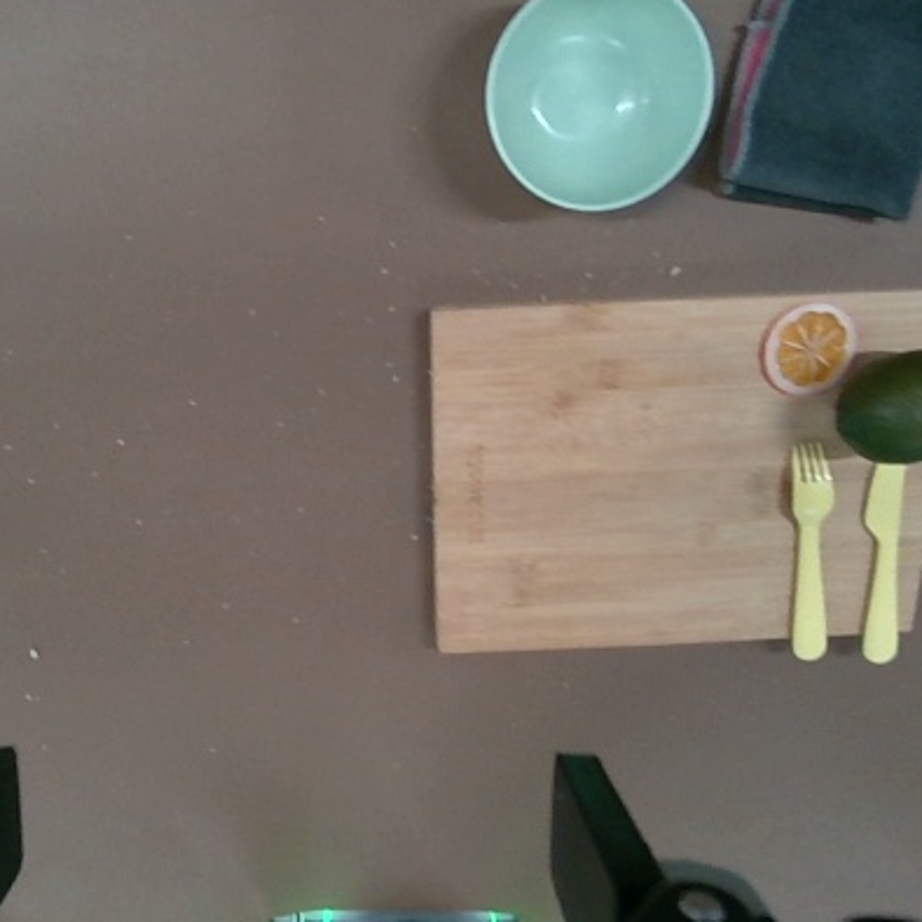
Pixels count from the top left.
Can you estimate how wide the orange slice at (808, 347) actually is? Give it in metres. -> Looks like 0.058 metres.
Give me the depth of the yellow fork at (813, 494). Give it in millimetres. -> I'd estimate 574 millimetres.
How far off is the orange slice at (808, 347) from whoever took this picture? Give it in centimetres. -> 55.3 centimetres, roughly.
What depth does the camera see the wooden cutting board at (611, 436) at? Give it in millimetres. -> Estimated at 575 millimetres.
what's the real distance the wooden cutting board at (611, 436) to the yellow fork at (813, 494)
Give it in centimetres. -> Around 13.4 centimetres, point to point.
